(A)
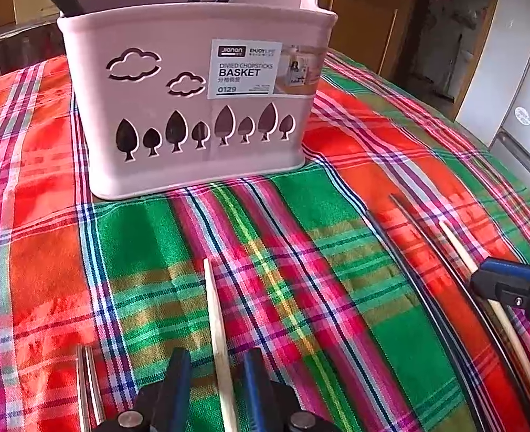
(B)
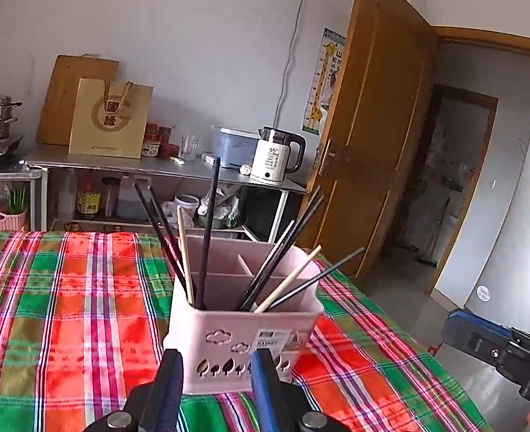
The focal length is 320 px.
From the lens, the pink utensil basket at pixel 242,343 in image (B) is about 30.0 cm away.
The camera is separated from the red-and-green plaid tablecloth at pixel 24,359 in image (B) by 24.6 cm.
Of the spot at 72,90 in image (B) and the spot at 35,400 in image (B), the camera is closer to the spot at 35,400 in image (B).
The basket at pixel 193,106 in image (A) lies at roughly 16.7 cm from the camera.
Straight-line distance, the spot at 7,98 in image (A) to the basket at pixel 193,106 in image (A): 30.2 cm.
